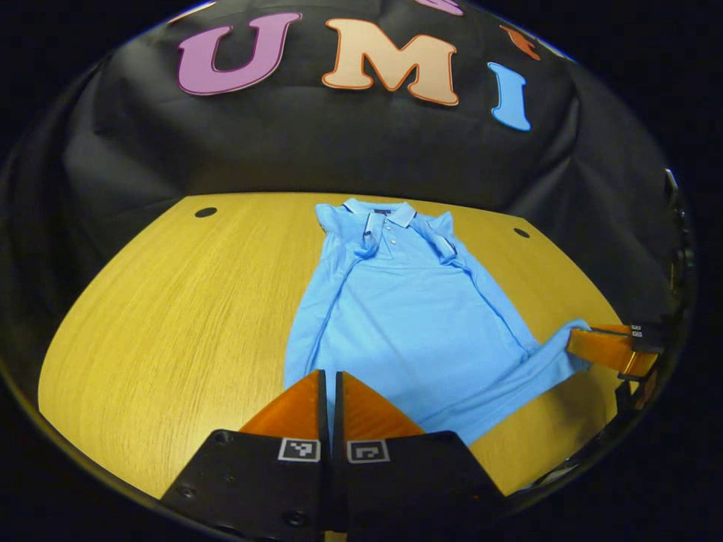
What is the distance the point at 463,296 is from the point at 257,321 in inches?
10.56

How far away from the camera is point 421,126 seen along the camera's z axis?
1.539 feet

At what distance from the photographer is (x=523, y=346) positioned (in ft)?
0.795

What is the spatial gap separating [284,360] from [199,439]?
0.413 feet

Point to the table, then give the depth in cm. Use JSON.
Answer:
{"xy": [177, 316], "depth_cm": 22.0}

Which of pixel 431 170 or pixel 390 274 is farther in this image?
pixel 431 170

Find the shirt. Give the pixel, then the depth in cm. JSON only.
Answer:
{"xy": [414, 316], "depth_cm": 27.6}

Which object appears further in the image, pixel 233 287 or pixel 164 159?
pixel 164 159

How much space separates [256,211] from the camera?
1.520 feet

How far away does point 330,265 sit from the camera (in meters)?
0.315

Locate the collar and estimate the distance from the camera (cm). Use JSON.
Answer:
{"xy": [384, 214], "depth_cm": 46.8}

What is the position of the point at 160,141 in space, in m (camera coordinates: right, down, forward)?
(-0.482, -0.378, 0.351)

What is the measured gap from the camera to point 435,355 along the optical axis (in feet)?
0.768

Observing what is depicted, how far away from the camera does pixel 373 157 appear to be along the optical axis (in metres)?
0.524

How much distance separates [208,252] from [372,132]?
455 millimetres

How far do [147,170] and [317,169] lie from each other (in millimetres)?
470

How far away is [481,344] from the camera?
250mm

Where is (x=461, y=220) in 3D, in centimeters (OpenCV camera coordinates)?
(25.1, -14.2, 55.3)

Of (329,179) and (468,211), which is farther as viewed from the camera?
(468,211)

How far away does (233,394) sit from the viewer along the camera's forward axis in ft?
0.550
